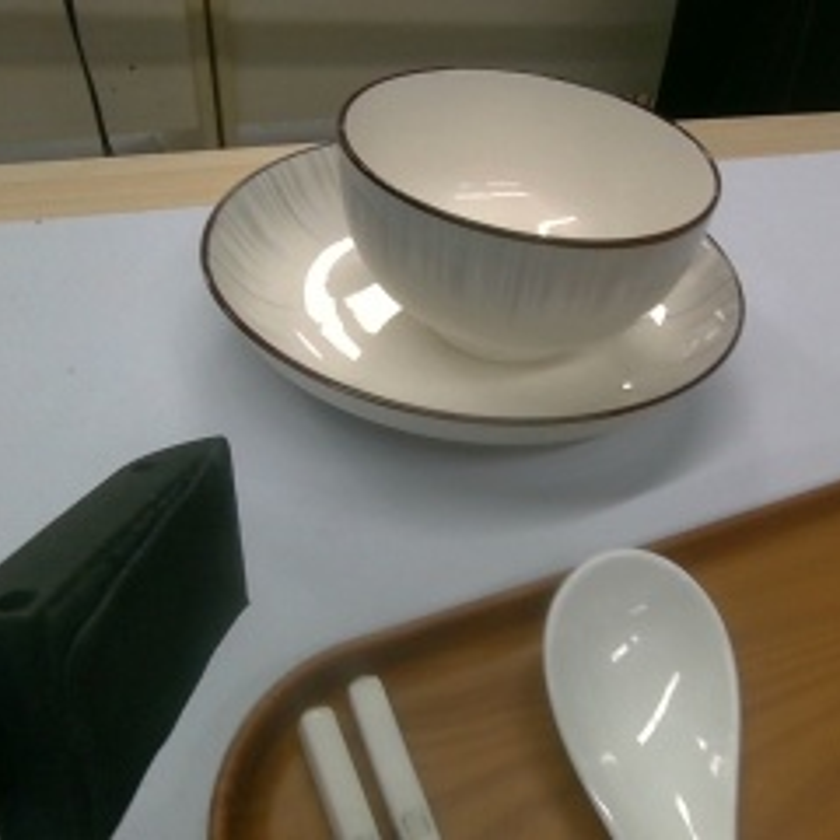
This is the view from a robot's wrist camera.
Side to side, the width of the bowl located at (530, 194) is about eleven centimetres.
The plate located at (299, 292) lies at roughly twenty-seven centimetres from the camera.
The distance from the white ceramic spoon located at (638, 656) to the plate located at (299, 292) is seventeen centimetres.
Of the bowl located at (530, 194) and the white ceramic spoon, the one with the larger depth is the bowl.
